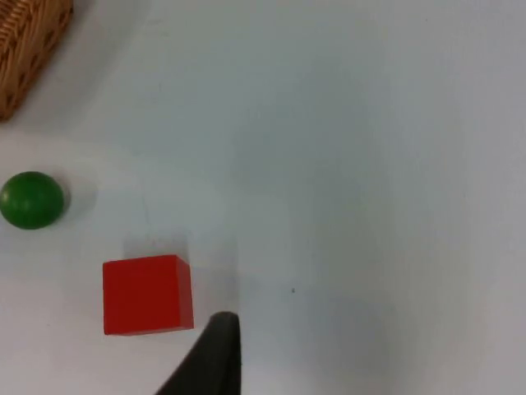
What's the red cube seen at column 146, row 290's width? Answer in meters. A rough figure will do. approx. 0.06 meters
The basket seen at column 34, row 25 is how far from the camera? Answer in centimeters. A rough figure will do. approx. 38 centimeters
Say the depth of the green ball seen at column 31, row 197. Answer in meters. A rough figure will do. approx. 0.37 meters
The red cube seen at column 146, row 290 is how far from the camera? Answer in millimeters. approx. 330 millimeters
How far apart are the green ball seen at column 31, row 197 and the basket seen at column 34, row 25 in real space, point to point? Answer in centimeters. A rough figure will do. approx. 13 centimeters
